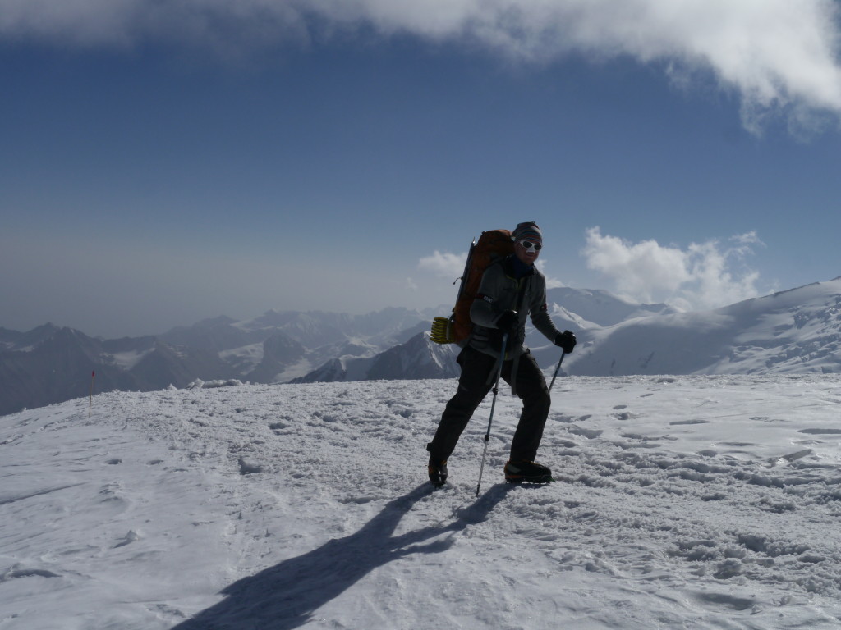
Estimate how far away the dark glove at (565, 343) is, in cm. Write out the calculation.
Opposite edges: (566, 330), (566, 353)
Actual size ≈ 15.2 cm
Size in the image = 353 - 330 = 23 px
Focal length ≈ 1160 px
Distance from the camera = focal length × actual size / size in the image = 1160 × 15.2 / 23 = 766.6 cm
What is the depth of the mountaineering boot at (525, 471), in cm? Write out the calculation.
Opposite edges: (503, 472), (551, 473)
Actual size ≈ 31.2 cm
Size in the image = √((551 - 503)² + (473 - 472)²) = 48 px
Distance from the camera = focal length × actual size / size in the image = 1160 × 31.2 / 48 = 754.0 cm
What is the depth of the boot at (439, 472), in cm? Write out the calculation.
Opposite edges: (437, 459), (437, 487)
Actual size ≈ 17.9 cm
Size in the image = 487 - 459 = 28 px
Distance from the camera = focal length × actual size / size in the image = 1160 × 17.9 / 28 = 741.6 cm
